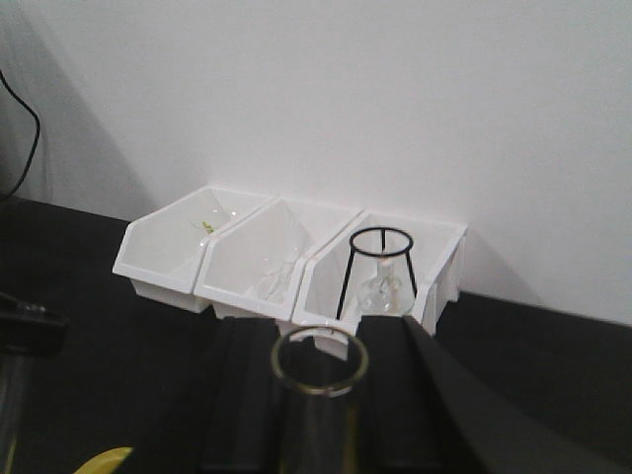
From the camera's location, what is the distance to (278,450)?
8.2 cm

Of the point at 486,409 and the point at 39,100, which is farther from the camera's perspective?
the point at 39,100

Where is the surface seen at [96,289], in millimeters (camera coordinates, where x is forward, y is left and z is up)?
(809, 360, -113)

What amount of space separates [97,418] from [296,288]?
0.881ft

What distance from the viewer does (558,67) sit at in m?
0.564

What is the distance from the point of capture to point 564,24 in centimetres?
54.5

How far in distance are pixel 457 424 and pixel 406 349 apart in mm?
32

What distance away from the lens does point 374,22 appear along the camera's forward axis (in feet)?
2.111

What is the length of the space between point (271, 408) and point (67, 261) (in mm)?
936

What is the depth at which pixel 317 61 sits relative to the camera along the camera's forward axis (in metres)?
0.704

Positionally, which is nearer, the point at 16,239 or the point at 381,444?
the point at 381,444

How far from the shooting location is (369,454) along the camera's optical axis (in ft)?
0.258

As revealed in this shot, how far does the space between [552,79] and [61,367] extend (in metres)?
0.704

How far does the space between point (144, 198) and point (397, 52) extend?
0.610 meters

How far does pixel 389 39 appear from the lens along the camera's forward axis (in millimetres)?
643

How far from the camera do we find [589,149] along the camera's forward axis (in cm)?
58.2

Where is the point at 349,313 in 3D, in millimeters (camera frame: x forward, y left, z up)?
(659, -47, -125)

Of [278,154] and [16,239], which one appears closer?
[278,154]

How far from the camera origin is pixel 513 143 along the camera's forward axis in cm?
62.0

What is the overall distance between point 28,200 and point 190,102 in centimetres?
63.0

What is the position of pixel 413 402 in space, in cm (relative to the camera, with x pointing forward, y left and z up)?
(8.8, -1.8, -3.3)

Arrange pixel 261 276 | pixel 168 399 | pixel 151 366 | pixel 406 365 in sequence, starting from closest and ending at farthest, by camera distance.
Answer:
pixel 406 365 < pixel 168 399 < pixel 151 366 < pixel 261 276

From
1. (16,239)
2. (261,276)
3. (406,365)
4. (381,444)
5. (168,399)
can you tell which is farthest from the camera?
(16,239)
